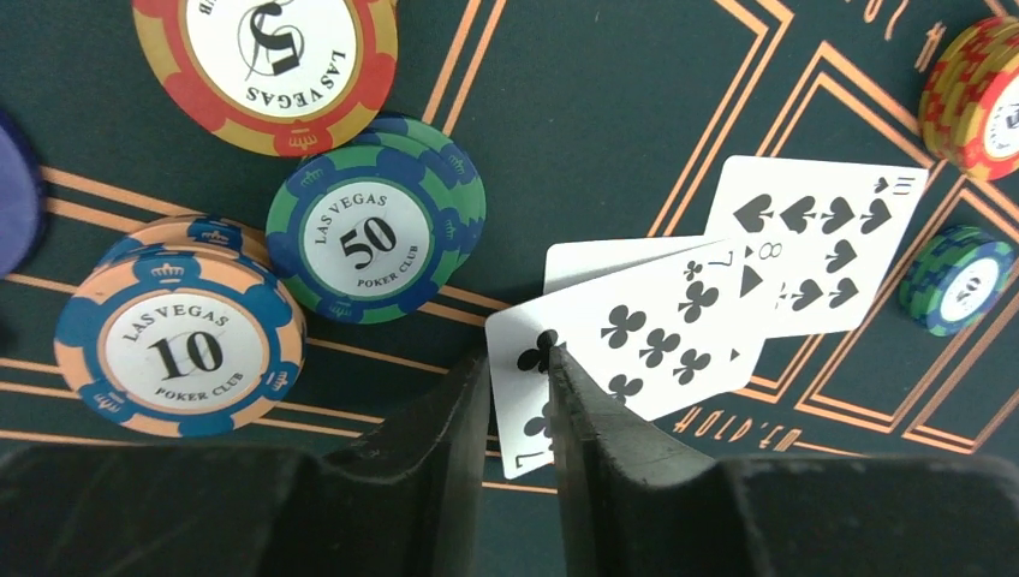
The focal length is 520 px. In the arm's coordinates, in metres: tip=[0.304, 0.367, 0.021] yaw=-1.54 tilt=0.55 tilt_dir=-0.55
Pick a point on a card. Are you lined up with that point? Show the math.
Card: at (840, 204)
Going straight down, the gripper lands at: (506, 379)
Offset right in the image ≈ 0.114 m
Offset up in the image ≈ 0.045 m
Image right, in the arm's axes = (cos(yaw), sin(yaw)) = (cos(-1.54), sin(-1.54)) = (0.031, -1.000)
Image up, in the arm's axes = (-sin(yaw), cos(yaw)) = (1.000, 0.031)
Move = offset right * image right + offset up * image up = 0.114 * (0.031, -1.000) + 0.045 * (1.000, 0.031) = (0.049, -0.113) m
Goal = tip + move = (0.304, 0.367) + (0.049, -0.113) = (0.353, 0.254) m
Length of the move = sqrt(0.049^2 + (-0.113)^2) = 0.123 m
Lined up (within 0.02 m)? 0.123 >= 0.02, so no
